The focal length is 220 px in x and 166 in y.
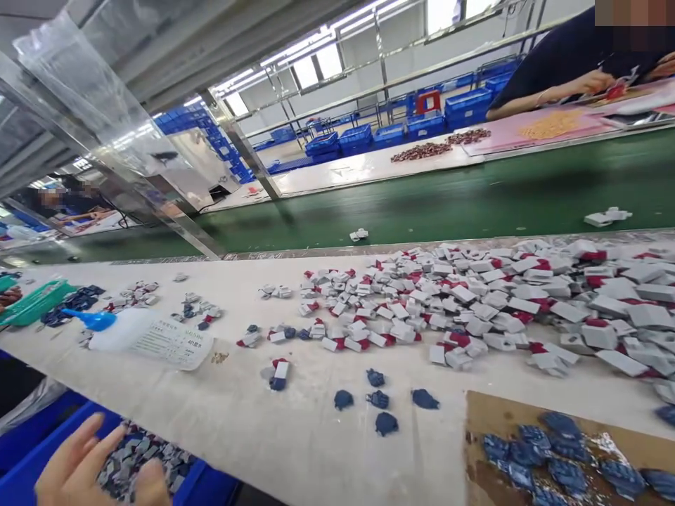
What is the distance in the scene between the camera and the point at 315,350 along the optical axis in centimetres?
31.1

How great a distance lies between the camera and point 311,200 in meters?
0.825

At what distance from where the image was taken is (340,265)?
0.433 m

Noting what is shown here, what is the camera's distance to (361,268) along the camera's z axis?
1.336 feet

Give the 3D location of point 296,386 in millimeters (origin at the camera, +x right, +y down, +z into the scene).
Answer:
(-54, 229, 278)

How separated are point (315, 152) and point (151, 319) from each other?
3.732 m

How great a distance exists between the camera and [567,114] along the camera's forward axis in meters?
0.767

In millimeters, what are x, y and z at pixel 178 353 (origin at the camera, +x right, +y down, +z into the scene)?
(-233, 196, 296)

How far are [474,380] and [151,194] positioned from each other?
0.649 metres

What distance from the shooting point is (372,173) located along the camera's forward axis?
79.3 centimetres

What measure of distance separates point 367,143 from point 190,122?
2349 millimetres

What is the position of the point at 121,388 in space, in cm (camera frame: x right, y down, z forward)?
(-35.9, 30.0, 32.2)

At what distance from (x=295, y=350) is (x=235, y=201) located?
1017 mm

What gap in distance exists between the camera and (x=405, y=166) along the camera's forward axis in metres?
0.768

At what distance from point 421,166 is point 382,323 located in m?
0.676

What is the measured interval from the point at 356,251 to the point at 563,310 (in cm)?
30.1

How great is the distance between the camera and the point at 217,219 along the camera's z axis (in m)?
1.022

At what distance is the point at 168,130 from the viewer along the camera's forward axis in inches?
98.47
